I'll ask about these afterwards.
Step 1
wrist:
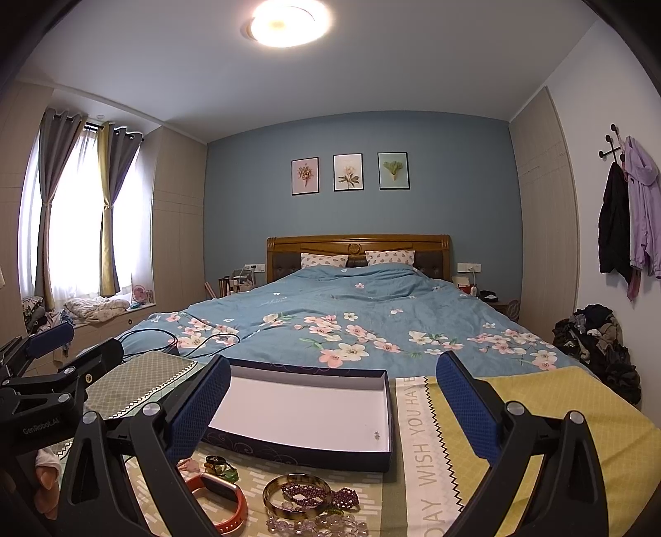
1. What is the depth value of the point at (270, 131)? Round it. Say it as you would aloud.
two hundred forty-eight centimetres
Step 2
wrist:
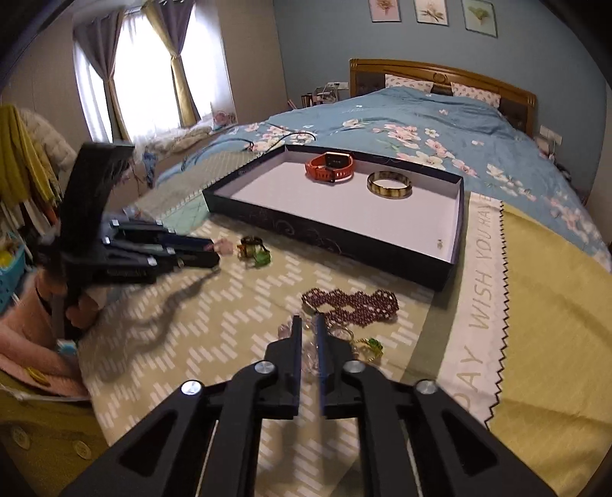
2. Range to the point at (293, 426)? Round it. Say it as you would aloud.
twelve centimetres
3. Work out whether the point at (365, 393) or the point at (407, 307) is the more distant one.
the point at (407, 307)
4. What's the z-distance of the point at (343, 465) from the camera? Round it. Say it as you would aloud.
nine centimetres
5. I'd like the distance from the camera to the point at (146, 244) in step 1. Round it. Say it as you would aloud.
two hundred five centimetres
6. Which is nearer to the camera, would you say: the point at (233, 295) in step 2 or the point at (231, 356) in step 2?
the point at (231, 356) in step 2
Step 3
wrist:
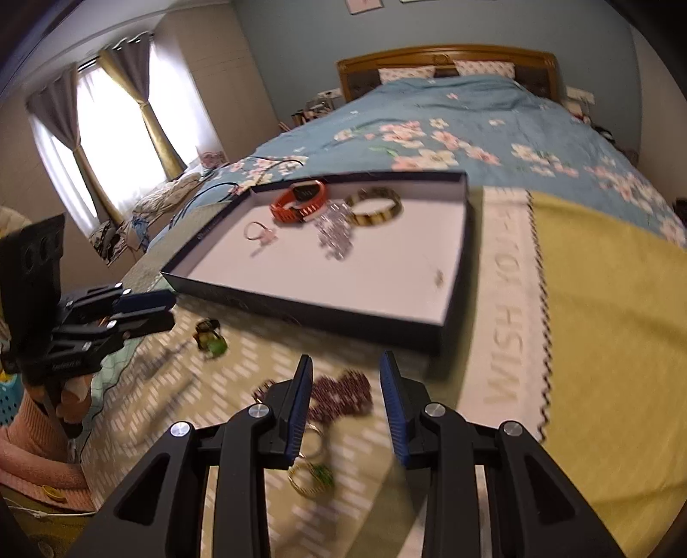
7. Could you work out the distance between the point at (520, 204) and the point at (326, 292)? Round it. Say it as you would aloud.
twenty-one centimetres
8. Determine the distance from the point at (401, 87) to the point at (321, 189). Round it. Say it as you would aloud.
one hundred seventy-five centimetres
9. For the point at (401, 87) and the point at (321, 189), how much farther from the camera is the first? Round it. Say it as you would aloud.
one hundred eight centimetres
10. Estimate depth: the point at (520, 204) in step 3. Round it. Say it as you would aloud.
twenty-one centimetres
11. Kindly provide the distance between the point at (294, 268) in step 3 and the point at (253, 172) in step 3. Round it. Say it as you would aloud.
eighty-six centimetres
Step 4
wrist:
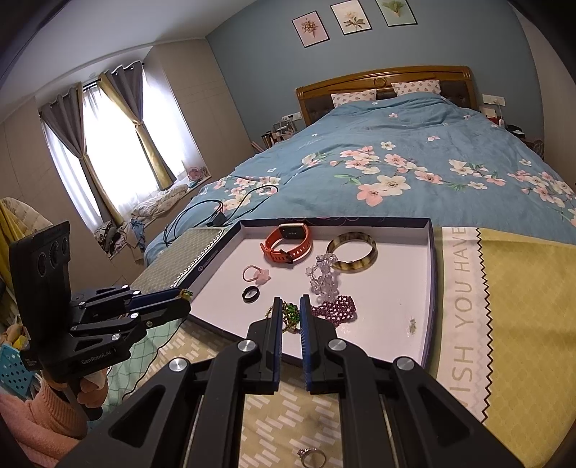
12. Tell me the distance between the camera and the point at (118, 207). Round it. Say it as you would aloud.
one hundred eighty-four centimetres
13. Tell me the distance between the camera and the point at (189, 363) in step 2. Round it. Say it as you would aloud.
fifteen centimetres
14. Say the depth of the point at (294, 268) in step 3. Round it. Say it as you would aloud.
twenty-three centimetres
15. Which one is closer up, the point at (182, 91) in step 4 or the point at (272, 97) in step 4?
the point at (182, 91) in step 4
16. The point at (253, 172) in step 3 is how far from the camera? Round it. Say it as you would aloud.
eighty-nine centimetres
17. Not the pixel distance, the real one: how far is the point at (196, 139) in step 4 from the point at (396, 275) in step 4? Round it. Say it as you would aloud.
two hundred fifty-seven centimetres
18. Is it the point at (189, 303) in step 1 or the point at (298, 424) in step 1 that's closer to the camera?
the point at (298, 424) in step 1
